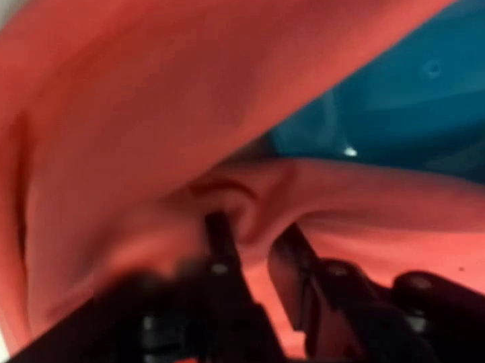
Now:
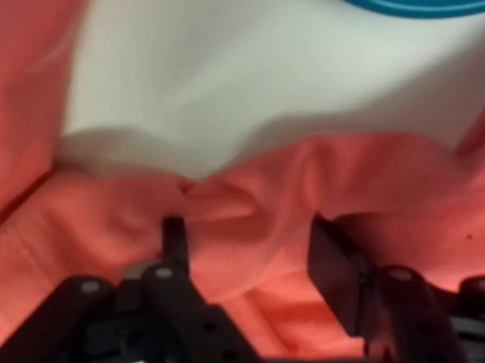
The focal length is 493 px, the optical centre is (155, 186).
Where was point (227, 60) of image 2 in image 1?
hidden
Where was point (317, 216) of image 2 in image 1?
moved
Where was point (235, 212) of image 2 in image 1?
hidden
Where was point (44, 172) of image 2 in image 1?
hidden
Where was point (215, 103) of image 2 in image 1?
hidden
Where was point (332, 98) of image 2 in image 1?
hidden
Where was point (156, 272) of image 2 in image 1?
on the gripper
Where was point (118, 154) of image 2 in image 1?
hidden
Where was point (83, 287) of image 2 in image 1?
on the gripper
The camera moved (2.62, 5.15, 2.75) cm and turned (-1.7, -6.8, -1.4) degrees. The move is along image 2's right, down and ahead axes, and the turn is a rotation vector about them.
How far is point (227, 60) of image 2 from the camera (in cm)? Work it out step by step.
Same point in image 1: hidden, so can't triangulate
Estimated depth ≈ 14.9 cm
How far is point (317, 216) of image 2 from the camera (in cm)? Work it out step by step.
Same point in image 1: it moved, so can't triangulate
Estimated depth ≈ 16.0 cm
